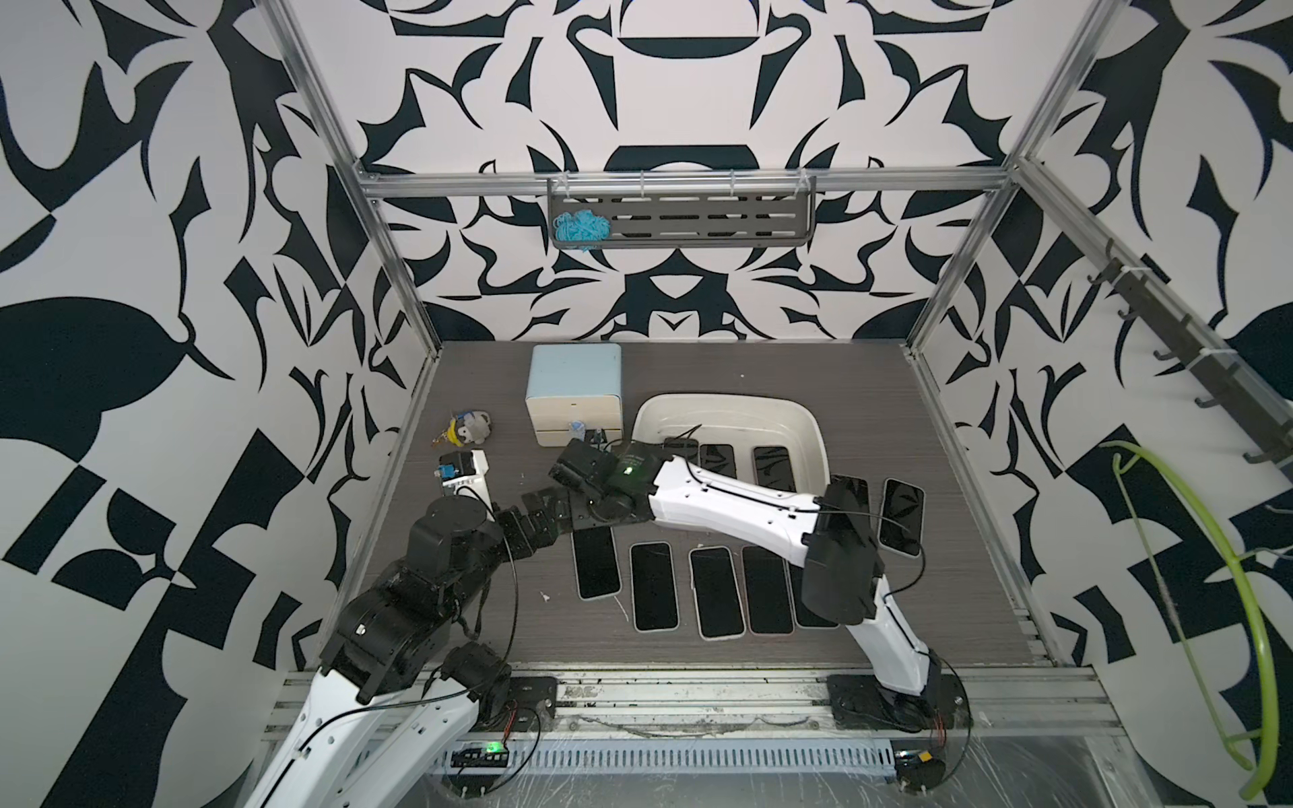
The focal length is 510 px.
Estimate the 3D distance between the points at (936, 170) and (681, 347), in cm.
62.5
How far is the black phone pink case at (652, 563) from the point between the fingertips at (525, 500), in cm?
29.5
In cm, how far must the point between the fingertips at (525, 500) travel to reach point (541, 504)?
10.3
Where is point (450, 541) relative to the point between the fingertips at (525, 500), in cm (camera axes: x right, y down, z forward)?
-1.4, -1.0, -22.8
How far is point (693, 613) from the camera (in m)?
0.830
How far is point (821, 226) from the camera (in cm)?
103.5
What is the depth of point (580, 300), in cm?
116.3
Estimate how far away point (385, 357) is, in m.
1.074
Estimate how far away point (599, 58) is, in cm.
79.7
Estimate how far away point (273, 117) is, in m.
0.768
